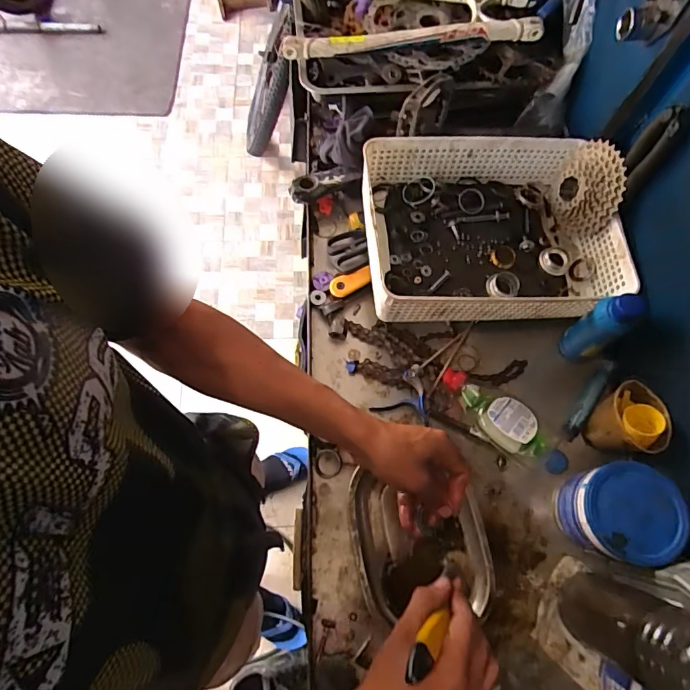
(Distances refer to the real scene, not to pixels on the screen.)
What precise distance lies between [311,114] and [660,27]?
0.496 m

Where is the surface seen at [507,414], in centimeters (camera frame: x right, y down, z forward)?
(20.5, 8.8, 57.4)

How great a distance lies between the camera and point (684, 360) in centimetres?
53.0

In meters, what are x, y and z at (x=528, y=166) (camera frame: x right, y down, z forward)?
(0.270, -0.262, 0.670)

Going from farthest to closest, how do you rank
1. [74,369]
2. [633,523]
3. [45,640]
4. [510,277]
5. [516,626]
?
[510,277], [516,626], [633,523], [74,369], [45,640]

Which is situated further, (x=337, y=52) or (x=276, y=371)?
(x=337, y=52)

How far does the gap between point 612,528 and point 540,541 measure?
9.8cm

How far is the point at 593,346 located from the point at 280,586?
3.526ft

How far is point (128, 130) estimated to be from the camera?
5.946ft

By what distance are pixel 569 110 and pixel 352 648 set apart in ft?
2.643

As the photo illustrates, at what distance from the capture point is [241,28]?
198.4 centimetres

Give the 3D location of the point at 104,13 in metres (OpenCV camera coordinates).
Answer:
(-1.060, -1.461, 2.005)

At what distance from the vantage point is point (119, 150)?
5.913 feet

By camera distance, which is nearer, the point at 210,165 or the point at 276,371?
the point at 276,371

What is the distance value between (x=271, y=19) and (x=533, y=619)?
2.336 meters

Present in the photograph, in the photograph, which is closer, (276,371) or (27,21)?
(276,371)

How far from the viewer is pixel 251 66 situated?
1.922 m

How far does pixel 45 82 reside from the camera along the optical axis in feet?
5.941

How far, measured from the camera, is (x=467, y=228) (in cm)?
65.1

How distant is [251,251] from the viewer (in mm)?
1651

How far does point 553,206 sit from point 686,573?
0.470 metres

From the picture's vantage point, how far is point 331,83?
2.276 ft

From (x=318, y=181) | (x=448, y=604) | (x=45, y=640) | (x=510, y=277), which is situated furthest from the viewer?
(x=318, y=181)
